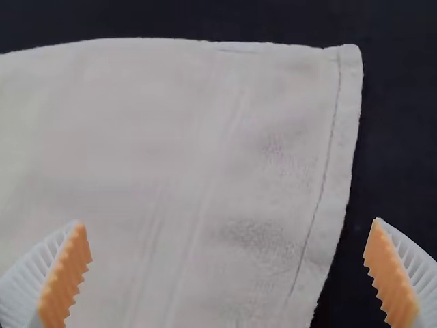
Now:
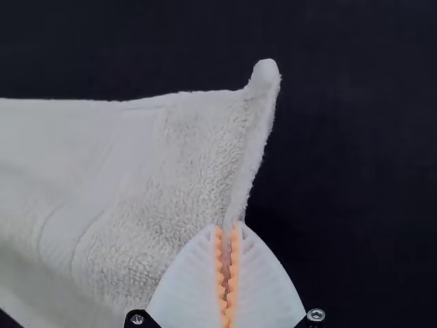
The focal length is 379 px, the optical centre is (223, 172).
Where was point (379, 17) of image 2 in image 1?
[403, 51]
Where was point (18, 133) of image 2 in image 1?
[9, 203]
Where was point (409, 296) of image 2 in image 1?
out of view
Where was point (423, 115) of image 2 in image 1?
out of view
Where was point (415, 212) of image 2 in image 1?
out of view
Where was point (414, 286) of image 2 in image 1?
out of view
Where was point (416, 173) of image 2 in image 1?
out of view
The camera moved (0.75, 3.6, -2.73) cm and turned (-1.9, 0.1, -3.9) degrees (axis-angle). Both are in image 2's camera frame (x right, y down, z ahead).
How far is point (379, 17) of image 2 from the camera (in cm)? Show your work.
Match in image 1: (403, 51)
Lens distortion: too large to triangulate
Depth by eye ≈ 22.6 cm
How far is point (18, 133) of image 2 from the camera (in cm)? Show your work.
Match in image 1: (9, 203)
Lens distortion: too large to triangulate
Depth by eye ≈ 26.2 cm
